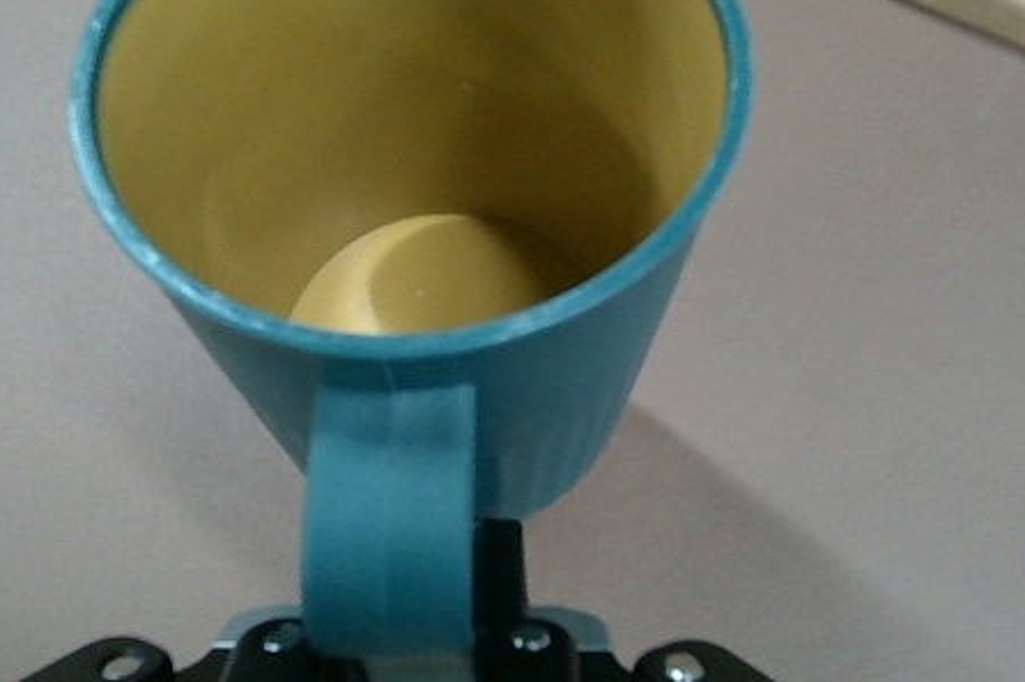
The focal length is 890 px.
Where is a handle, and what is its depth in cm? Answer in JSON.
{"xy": [391, 462], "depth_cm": 9.5}
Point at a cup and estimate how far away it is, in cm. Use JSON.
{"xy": [407, 118], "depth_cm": 17.0}
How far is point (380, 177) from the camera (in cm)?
18.0
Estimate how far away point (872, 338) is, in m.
0.228
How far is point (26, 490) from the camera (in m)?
0.240
